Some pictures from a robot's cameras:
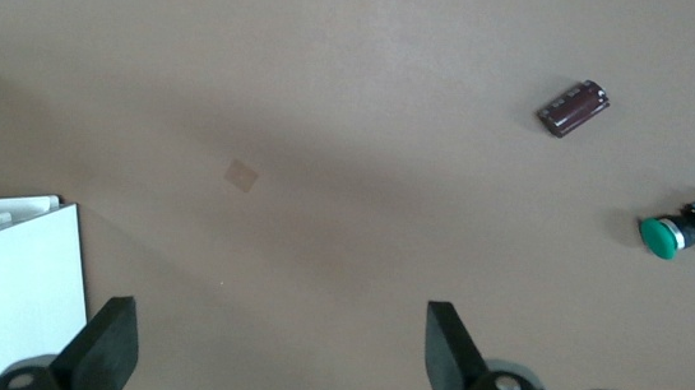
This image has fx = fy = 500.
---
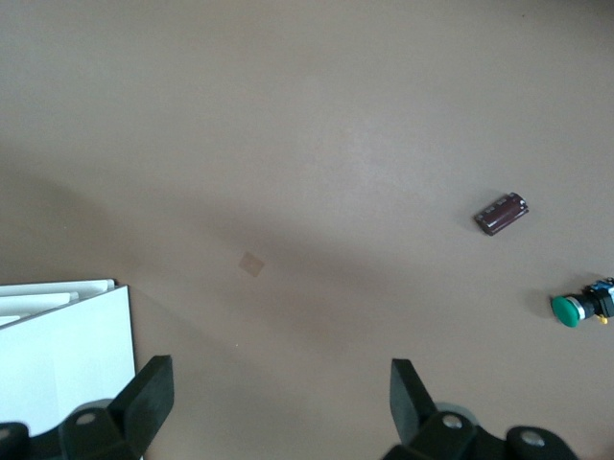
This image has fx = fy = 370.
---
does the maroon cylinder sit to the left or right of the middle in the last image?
Right.
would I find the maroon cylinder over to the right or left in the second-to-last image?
Right.
